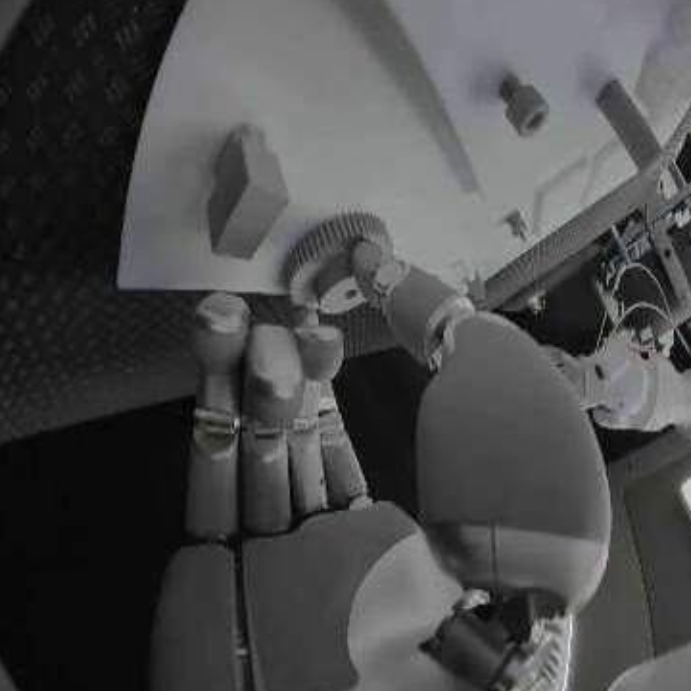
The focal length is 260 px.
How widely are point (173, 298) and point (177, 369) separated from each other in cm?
7.5

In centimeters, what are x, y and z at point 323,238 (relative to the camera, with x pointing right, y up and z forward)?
(-1.0, 3.9, 11.3)

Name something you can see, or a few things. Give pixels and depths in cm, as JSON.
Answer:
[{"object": "gear", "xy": [325, 254], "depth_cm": 11.6}]

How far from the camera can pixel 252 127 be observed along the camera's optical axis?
0.206 ft

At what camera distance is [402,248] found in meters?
0.165

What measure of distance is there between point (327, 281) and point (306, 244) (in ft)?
0.058

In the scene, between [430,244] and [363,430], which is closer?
[430,244]

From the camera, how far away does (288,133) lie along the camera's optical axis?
70mm

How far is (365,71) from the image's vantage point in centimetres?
6.1

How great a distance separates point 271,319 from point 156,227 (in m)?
0.104

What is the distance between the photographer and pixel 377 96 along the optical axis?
0.069 meters

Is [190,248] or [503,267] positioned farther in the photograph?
[503,267]

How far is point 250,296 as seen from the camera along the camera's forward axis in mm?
145

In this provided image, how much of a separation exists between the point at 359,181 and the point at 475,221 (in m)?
0.115

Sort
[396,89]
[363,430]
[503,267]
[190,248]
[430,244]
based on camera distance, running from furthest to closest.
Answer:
[363,430] → [503,267] → [430,244] → [190,248] → [396,89]

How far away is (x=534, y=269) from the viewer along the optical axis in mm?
462

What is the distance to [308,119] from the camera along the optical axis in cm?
6.9

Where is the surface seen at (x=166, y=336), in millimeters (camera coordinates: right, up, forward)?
(-108, 5, 136)
